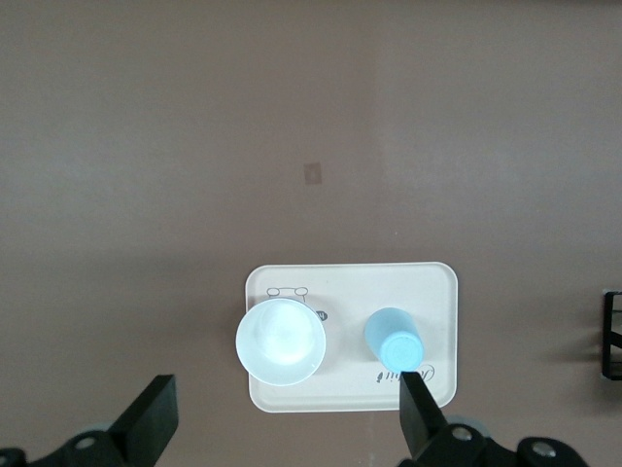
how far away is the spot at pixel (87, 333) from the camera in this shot About 21.9 inches
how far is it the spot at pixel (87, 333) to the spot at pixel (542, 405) About 27.2 inches
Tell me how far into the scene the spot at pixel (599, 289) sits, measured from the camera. About 21.7 inches
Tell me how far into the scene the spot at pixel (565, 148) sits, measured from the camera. About 21.1 inches
